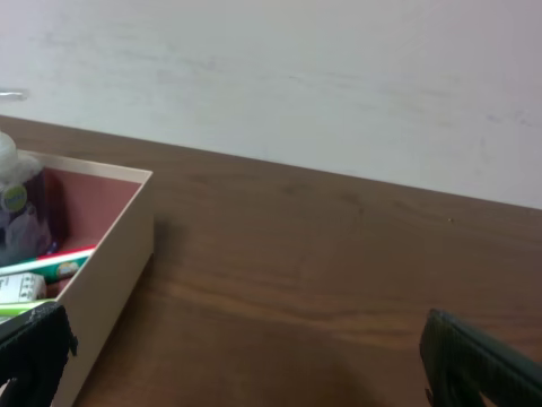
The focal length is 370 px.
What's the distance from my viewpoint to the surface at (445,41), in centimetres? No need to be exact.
50 centimetres
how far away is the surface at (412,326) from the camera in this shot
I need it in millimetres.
348 millimetres
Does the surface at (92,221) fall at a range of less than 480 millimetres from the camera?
Yes
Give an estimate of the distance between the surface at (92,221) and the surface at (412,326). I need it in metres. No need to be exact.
0.33 metres
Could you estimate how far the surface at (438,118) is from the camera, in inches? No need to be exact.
22 inches
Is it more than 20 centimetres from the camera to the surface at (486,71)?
Yes
